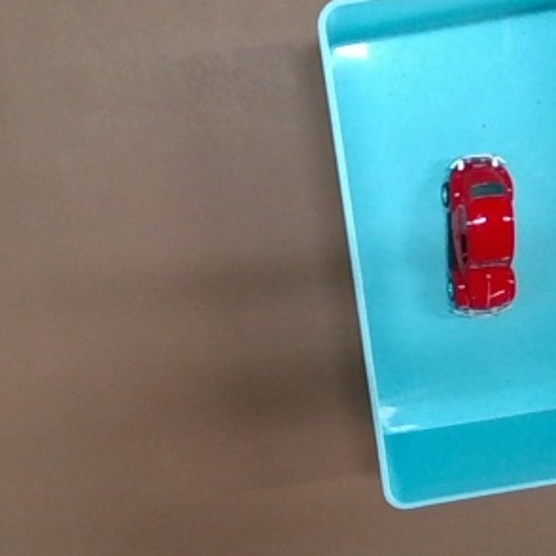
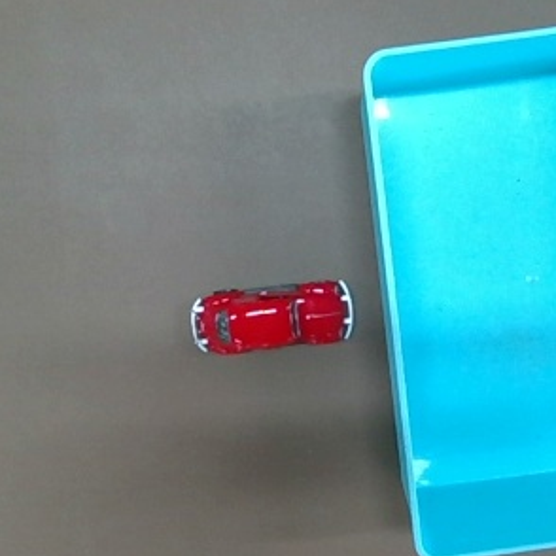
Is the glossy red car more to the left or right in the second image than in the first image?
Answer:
Left.
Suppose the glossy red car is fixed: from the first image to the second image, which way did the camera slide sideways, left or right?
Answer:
Right.
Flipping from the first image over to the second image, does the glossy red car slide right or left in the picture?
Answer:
Left.
